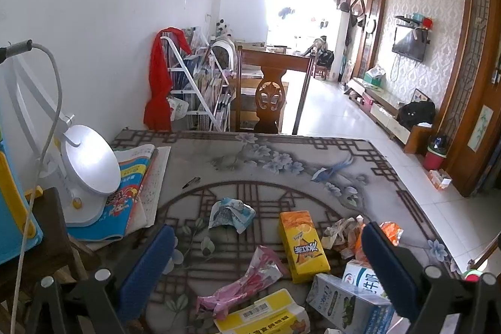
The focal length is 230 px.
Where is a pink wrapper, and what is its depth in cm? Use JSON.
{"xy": [243, 280], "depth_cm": 30.2}
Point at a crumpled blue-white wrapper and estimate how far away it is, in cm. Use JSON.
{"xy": [230, 214], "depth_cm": 41.2}
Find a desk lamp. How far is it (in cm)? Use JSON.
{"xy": [86, 164], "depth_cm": 33.3}
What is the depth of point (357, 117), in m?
3.16
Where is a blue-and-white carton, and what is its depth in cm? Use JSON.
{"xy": [349, 306], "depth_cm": 21.2}
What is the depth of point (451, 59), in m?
1.89
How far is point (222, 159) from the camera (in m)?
0.61
